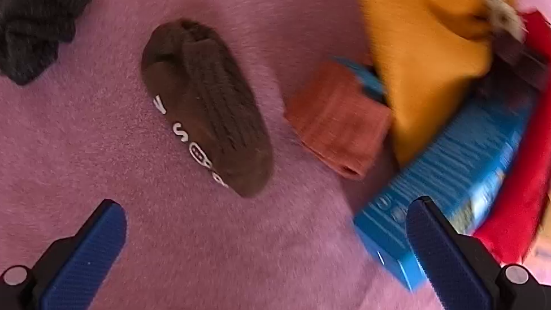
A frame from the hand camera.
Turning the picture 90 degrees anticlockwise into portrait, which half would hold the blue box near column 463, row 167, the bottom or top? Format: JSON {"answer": "top"}
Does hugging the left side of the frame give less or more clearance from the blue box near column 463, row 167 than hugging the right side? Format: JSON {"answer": "more"}
